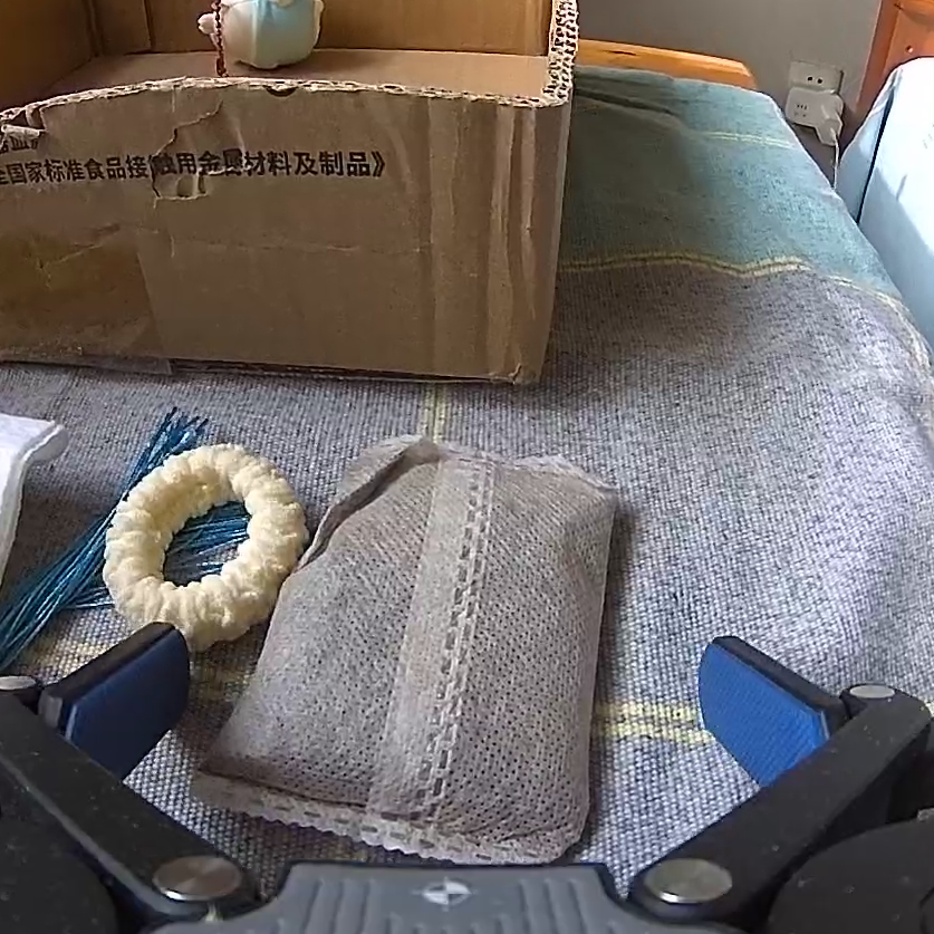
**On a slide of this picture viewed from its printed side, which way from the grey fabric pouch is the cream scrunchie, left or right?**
Left.

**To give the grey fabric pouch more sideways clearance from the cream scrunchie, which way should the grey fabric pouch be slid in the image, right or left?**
Right.

